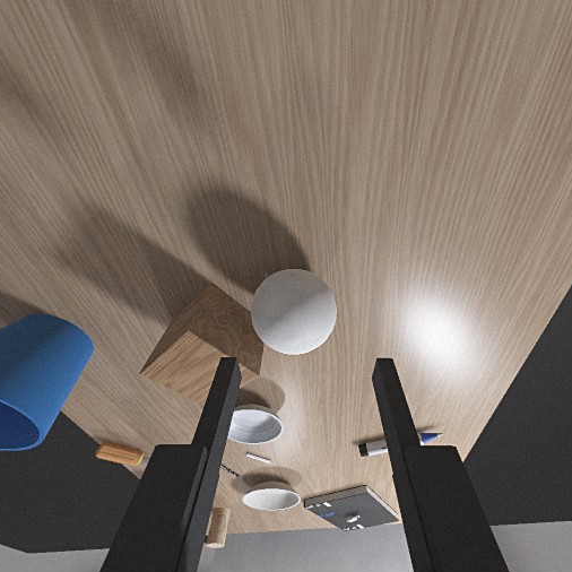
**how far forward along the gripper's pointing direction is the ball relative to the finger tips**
Depth-wise, along the approach, the ball lies in front of the fingers by 39 mm.

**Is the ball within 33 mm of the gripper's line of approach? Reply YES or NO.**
YES.

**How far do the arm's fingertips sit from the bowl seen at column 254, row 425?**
The distance separating the bowl seen at column 254, row 425 from the fingertips is 251 mm.

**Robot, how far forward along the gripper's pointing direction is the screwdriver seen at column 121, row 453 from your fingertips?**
The screwdriver seen at column 121, row 453 lies ahead of the gripper tips, along the gripper axis, by 68 mm.

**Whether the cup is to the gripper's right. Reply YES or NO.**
NO.

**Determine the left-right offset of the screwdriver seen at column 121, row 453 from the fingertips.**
Compared with the fingertips, the screwdriver seen at column 121, row 453 sits off to the side by 266 mm left.

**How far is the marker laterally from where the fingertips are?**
Taken left-right from the claw, the marker is located 109 mm right.

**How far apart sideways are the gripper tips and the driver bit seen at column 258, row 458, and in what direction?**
Measured sideways from the fingers, the position of the driver bit seen at column 258, row 458 is 79 mm left.

